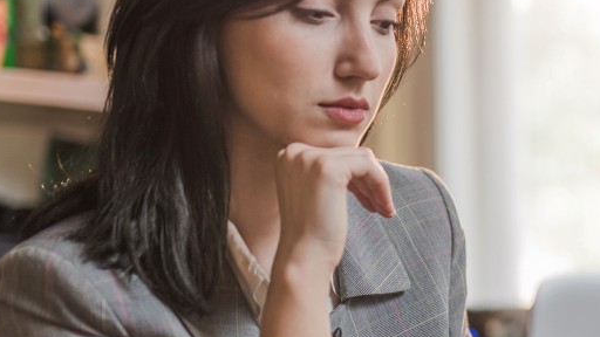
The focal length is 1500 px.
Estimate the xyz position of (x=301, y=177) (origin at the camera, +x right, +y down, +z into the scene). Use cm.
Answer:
(0, 1, 108)

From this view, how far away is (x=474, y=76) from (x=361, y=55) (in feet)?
8.31

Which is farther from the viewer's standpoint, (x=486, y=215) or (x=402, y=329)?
(x=486, y=215)

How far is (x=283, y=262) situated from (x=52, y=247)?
211mm

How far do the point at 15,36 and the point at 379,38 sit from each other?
1422 mm

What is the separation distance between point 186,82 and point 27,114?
1.41 m

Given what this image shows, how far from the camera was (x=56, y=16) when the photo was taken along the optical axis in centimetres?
265

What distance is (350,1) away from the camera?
3.82 feet

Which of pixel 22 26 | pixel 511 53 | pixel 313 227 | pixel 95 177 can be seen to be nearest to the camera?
pixel 313 227

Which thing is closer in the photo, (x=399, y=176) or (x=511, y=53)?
(x=399, y=176)

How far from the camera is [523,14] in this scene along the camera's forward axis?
361 cm

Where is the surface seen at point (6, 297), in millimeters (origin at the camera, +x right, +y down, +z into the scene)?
(-220, 98, 1158)

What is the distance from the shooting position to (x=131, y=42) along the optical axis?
1243 mm

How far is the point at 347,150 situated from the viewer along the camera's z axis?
1104 millimetres

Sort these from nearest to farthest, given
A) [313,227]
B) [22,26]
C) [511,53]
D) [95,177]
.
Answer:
[313,227], [95,177], [22,26], [511,53]

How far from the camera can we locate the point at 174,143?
48.2 inches

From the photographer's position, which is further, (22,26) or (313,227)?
(22,26)

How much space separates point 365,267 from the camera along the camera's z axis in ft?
4.19

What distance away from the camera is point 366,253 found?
1.29 metres

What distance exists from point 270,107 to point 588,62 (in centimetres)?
246

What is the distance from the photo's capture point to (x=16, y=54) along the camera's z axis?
249 centimetres

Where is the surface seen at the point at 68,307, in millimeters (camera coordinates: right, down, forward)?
(-169, 102, 1122)

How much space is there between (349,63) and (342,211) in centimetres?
14
